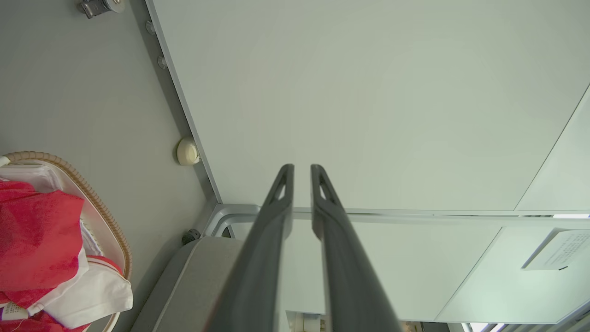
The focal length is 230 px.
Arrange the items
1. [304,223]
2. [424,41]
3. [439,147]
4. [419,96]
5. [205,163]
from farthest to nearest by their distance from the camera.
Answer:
[304,223], [205,163], [439,147], [419,96], [424,41]

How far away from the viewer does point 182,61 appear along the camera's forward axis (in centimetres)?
61.3

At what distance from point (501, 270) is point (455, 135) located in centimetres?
85.0

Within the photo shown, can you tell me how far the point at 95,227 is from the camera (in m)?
0.374

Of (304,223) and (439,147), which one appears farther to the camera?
(304,223)

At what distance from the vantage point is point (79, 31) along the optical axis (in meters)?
0.439

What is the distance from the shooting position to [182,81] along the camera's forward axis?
64.6cm

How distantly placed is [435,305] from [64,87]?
5.889ft

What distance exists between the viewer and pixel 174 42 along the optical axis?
0.586 metres

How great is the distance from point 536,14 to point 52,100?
1.008 metres

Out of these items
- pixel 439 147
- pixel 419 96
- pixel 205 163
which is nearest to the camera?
pixel 419 96

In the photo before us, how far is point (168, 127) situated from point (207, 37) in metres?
0.318

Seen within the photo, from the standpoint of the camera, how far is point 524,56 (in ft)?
1.671

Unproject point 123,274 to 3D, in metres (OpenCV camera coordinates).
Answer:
(-0.312, 0.211, 0.394)

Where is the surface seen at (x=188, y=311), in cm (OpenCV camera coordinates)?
(-26.0, 37.4, 53.3)

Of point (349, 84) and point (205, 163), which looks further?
point (205, 163)

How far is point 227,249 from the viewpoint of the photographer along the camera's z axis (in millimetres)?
681

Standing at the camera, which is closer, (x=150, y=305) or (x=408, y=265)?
(x=150, y=305)

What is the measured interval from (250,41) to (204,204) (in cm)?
68.0

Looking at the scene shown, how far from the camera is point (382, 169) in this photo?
2.498 ft

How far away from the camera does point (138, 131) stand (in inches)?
23.74

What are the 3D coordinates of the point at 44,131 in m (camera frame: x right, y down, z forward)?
(-0.457, -0.048, 0.384)

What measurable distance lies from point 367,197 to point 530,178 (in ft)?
1.729
